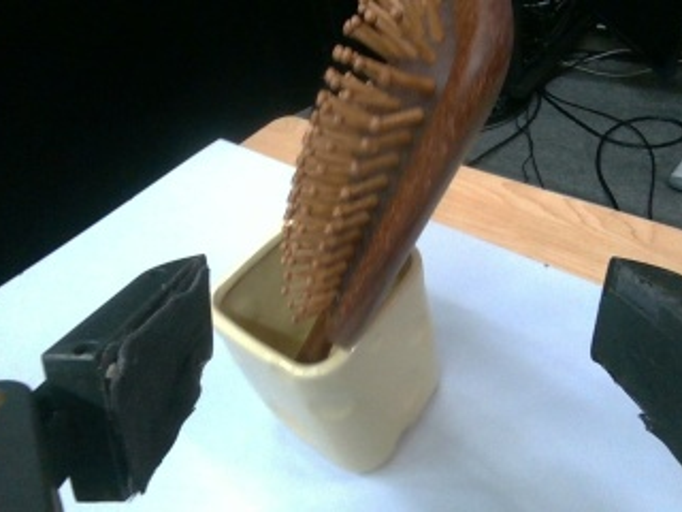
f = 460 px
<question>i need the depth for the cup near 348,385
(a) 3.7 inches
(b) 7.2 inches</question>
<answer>(b)</answer>
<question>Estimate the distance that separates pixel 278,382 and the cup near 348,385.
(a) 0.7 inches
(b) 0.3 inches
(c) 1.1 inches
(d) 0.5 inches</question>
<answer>(c)</answer>
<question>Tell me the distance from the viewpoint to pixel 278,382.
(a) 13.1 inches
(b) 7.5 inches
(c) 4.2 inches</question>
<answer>(b)</answer>
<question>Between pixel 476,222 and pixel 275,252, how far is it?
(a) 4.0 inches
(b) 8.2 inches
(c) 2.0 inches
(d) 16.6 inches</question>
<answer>(b)</answer>
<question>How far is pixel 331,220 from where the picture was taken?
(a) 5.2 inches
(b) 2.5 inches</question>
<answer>(a)</answer>
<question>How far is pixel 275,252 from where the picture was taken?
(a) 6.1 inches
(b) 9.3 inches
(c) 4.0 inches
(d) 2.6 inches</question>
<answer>(b)</answer>
